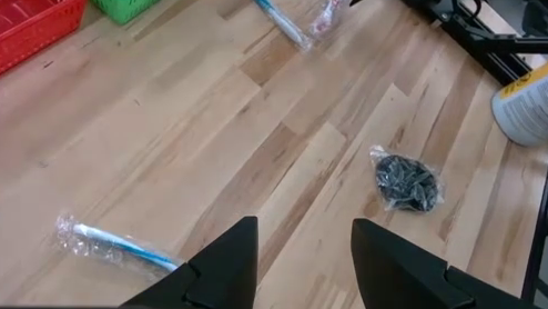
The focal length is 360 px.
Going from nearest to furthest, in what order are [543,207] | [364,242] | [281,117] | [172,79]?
1. [364,242]
2. [172,79]
3. [281,117]
4. [543,207]

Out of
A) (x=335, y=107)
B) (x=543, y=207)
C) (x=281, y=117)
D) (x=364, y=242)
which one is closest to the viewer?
(x=364, y=242)

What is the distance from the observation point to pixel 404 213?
1.496 ft

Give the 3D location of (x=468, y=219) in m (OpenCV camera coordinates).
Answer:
(0.273, 0.091, 0.498)

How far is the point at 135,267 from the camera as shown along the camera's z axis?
31.2 cm

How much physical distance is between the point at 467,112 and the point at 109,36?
0.537 metres

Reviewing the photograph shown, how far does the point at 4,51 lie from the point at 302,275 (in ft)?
1.130

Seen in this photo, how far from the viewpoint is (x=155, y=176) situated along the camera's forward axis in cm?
35.2

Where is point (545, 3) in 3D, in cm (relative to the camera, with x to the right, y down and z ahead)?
(136.1, -75.2, 184.1)

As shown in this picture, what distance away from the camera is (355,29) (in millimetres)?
562

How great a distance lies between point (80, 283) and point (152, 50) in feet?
0.829

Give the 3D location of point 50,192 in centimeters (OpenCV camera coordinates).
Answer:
(-19.6, 3.4, 31.0)

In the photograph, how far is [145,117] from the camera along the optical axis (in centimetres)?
37.2

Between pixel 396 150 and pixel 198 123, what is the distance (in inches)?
10.70

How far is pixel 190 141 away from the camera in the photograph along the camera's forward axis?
0.380 meters

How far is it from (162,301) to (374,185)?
0.424m

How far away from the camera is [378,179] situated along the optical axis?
18.05 inches

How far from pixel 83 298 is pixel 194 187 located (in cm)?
13.7

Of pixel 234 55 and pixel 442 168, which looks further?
pixel 442 168

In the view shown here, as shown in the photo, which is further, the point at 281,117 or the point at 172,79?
the point at 281,117

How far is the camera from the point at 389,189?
454 mm

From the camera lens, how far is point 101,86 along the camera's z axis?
14.44 inches

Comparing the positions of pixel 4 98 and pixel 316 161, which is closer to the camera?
pixel 4 98
